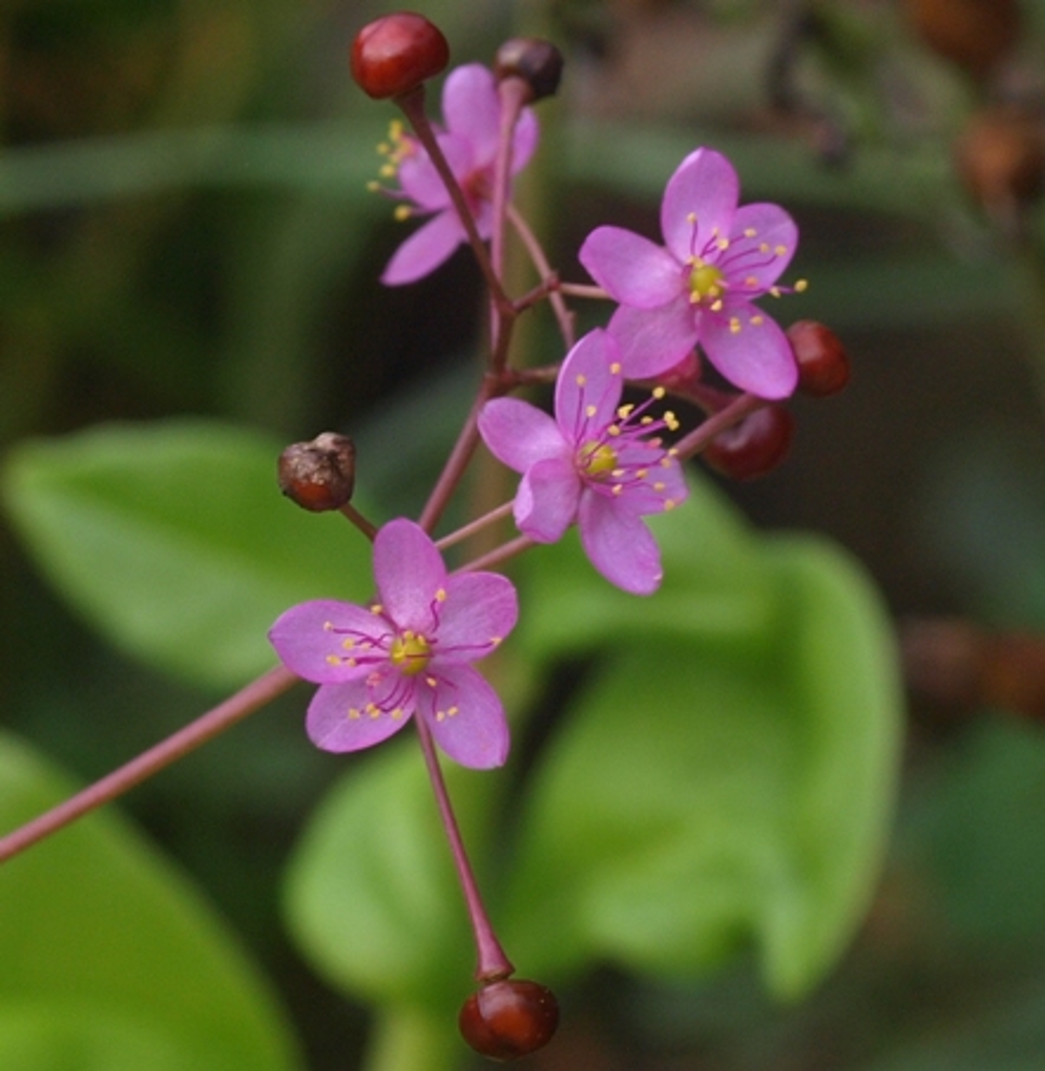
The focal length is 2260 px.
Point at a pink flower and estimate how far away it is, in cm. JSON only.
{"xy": [589, 464], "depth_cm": 10.1}
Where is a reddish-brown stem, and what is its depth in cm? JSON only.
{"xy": [464, 871], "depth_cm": 9.6}
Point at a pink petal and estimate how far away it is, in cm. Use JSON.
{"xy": [698, 202], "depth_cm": 10.3}
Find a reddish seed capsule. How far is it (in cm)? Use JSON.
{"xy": [398, 55], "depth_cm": 10.0}
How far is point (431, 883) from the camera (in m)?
0.15
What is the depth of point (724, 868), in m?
0.15
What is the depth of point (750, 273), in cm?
10.6
